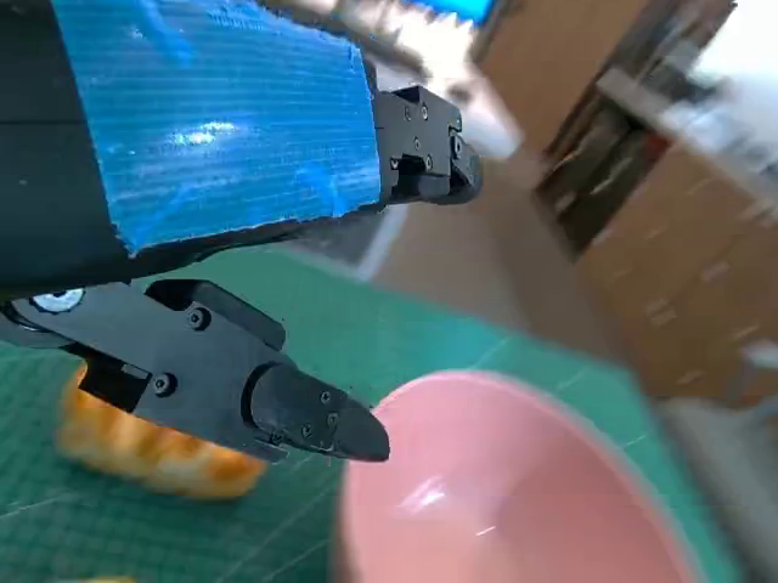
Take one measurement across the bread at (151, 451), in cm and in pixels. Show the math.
Real size: about 10.1 cm
Edges: (61, 403), (237, 497)
Size in the image = sqrt((237 - 61)^2 + (497 - 403)^2) = 200 px
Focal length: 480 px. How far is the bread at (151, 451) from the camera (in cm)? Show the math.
Depth = focal length * real size / size in the image = 480 * 10.1 / 200 = 24.2 cm
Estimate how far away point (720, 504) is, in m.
1.016
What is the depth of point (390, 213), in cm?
146.6
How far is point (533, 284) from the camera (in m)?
2.324
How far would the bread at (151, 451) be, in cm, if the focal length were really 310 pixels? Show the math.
Depth = focal length * real size / size in the image = 310 * 10.1 / 200 = 15.7 cm
